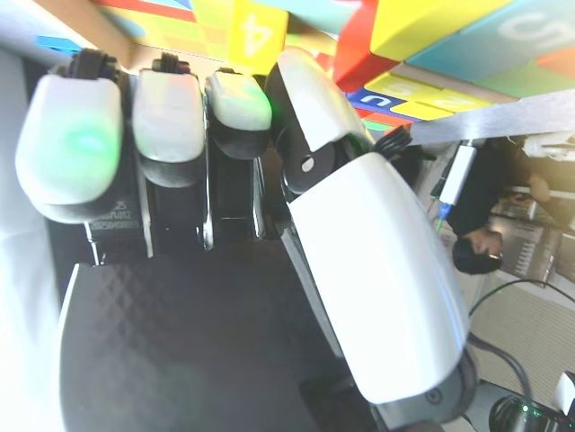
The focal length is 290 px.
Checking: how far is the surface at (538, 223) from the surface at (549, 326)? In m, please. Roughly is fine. approx 0.58 m
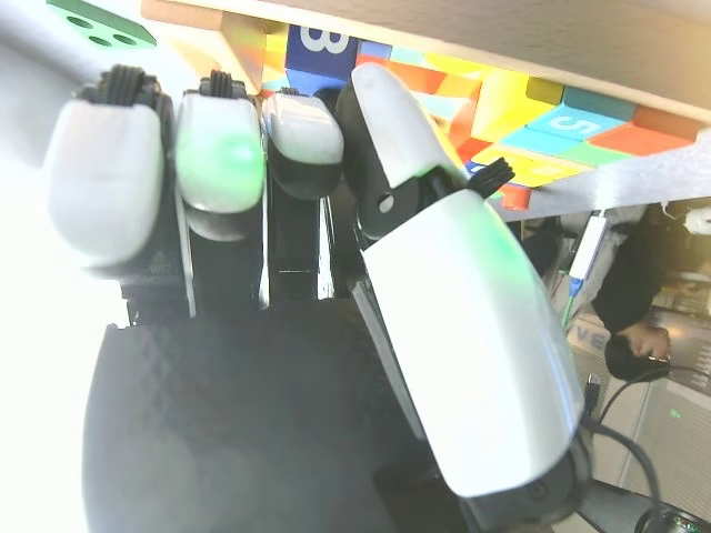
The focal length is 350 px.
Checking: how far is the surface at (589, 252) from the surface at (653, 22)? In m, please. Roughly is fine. approx 0.43 m
